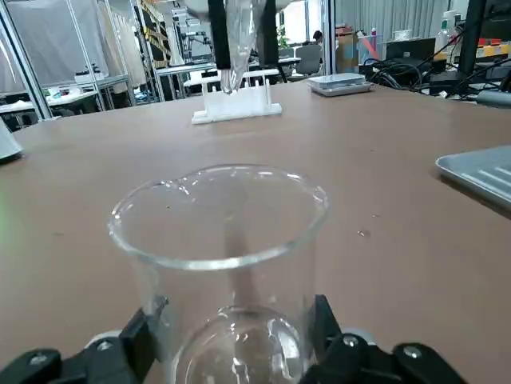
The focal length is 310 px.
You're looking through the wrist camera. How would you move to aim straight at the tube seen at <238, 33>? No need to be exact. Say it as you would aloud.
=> Left: zero centimetres, up: fifteen centimetres.
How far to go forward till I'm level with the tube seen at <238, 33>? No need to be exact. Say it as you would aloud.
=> Six centimetres.
